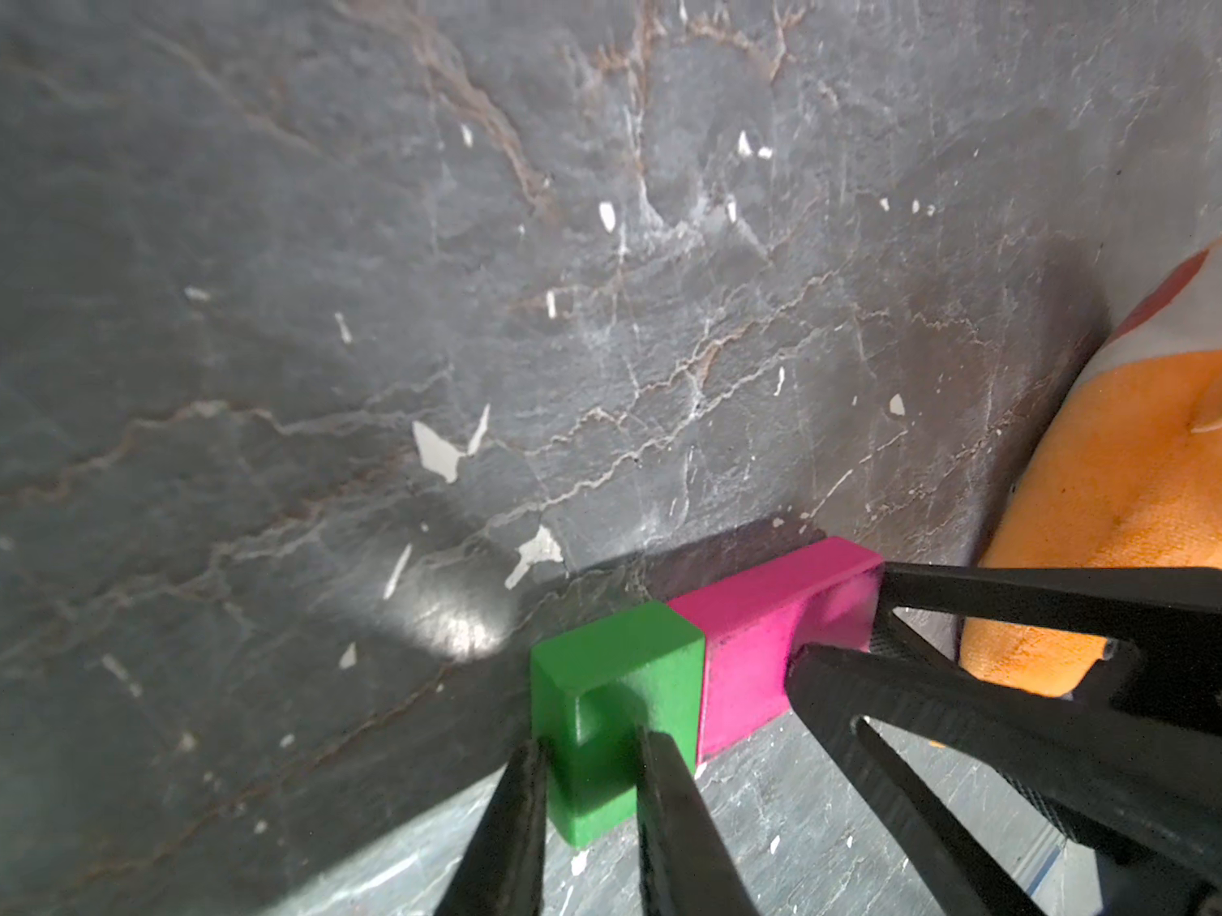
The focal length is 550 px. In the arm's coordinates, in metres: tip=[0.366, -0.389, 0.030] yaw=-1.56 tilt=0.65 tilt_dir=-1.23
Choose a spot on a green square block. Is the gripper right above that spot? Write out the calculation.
Green square block: at (617, 674)
Spot straight below the gripper: (592, 774)
Offset right in the picture ≈ 0.000 m
Offset up in the picture ≈ 0.023 m
Picture right, in the arm's axes = (cos(yaw), sin(yaw)) = (cos(-1.56), sin(-1.56)) = (0.011, -1.000)
Picture up, in the arm's axes = (-sin(yaw), cos(yaw)) = (1.000, 0.011)
Move = offset right × picture right + offset up × picture up = 0.000 × (0.011, -1.000) + 0.023 × (1.000, 0.011) = (0.023, 0.000) m
New position = tip + move = (0.366, -0.389) + (0.023, 0.000) = (0.389, -0.389) m
Distance to move = √(0.023² + 0.000²) = 0.023 m
Lined up (within 0.02 m)? 0.023 ≥ 0.02, so no
